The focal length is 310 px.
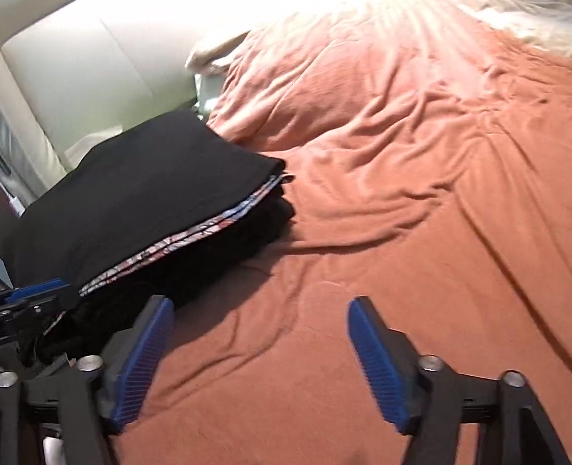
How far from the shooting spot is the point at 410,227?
0.346m

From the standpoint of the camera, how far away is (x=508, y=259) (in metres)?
0.275

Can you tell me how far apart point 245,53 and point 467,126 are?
396 mm

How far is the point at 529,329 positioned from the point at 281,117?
0.450 m

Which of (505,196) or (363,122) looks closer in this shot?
(505,196)

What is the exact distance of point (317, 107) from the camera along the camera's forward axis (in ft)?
1.602

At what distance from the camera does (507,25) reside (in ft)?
1.973

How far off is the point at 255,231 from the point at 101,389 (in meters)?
0.300

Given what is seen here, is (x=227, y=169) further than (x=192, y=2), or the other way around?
(x=192, y=2)

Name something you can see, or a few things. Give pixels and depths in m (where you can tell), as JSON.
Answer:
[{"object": "orange bedspread", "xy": [441, 208], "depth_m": 0.351}, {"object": "black pants", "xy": [161, 202]}]

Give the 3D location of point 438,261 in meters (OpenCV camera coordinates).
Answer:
(0.153, 0.029, 0.304)

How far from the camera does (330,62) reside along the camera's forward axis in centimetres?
48.2

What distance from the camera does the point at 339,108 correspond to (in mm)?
487

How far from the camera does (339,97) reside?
0.482 meters

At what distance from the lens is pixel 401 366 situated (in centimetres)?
8.0

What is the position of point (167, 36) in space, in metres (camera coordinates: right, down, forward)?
(-0.266, -0.457, 0.634)

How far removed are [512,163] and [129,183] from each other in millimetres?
462

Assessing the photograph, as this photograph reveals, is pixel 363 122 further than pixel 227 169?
Yes
